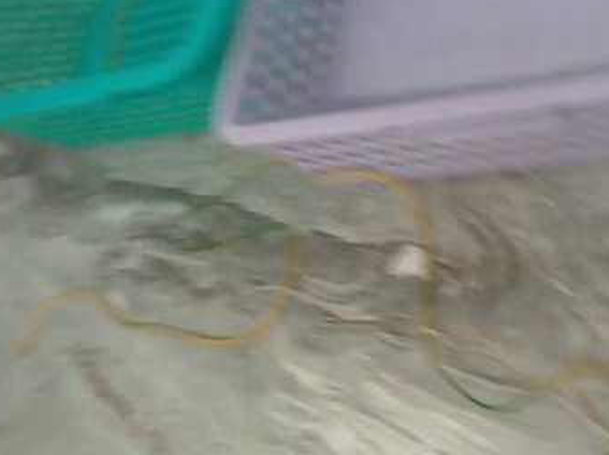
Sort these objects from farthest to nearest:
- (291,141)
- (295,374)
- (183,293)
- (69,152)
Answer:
(69,152)
(183,293)
(295,374)
(291,141)

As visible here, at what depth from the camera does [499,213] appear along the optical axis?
338mm

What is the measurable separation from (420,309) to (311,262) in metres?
0.073

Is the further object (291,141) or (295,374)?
(295,374)

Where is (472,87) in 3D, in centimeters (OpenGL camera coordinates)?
(9.0, 7.6, -37.1)

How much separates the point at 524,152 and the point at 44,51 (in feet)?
1.251

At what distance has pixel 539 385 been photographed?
0.971 ft

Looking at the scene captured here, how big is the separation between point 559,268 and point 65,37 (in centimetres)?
41.8

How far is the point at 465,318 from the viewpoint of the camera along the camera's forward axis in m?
0.327

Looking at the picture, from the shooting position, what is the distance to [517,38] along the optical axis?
0.366 meters

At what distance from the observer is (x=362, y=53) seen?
1.389 ft

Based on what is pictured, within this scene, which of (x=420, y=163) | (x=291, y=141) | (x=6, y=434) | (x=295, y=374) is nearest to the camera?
(x=291, y=141)

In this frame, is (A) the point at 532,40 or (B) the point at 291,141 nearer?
(B) the point at 291,141

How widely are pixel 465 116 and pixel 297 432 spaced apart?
179 mm

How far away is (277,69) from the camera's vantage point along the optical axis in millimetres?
378

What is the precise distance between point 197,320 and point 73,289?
11.2 centimetres

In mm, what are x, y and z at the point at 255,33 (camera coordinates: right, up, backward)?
(-24, 99, -366)

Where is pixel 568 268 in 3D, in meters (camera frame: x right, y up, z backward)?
(0.120, -0.019, -0.308)

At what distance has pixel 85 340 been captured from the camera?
1.512 feet

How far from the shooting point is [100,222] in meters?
0.497

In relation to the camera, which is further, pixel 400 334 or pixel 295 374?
pixel 295 374

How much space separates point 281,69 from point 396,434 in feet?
0.644

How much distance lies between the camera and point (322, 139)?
33.0 cm
